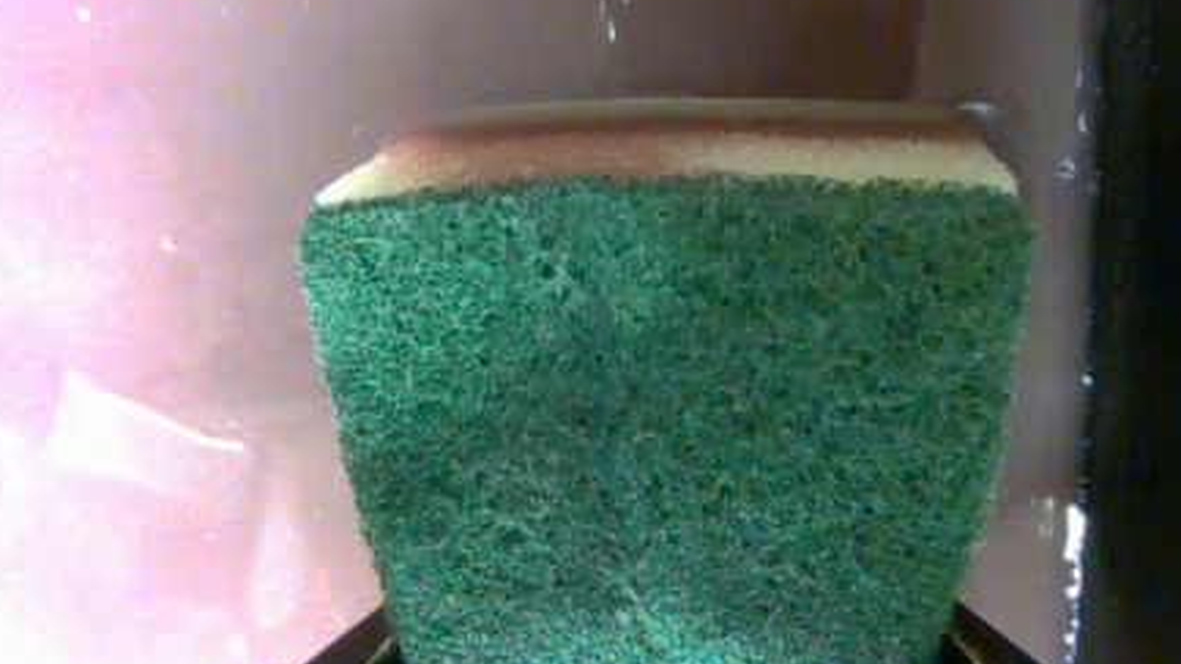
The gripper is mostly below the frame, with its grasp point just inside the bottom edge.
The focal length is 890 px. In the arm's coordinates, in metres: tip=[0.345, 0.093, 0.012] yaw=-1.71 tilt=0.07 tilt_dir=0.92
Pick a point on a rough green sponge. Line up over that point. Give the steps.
Rough green sponge: at (665, 370)
Where the gripper would land: (670, 639)
Error right in the picture ≈ 0.001 m
Error up in the picture ≈ 0.038 m
Picture right, in the arm's axes = (cos(yaw), sin(yaw)) = (cos(-1.71), sin(-1.71)) = (-0.139, -0.990)
Picture up, in the arm's axes = (-sin(yaw), cos(yaw)) = (0.990, -0.139)
Move = error right × picture right + error up × picture up = 0.001 × (-0.139, -0.990) + 0.038 × (0.990, -0.139) = (0.037, -0.006) m
Goal = tip + move = (0.345, 0.093) + (0.037, -0.006) = (0.382, 0.087) m
Length of the move = √(0.037² + (-0.006)²) = 0.037 m
Lined up before the move (within 0.02 m)? 0.037 ≥ 0.02, so no
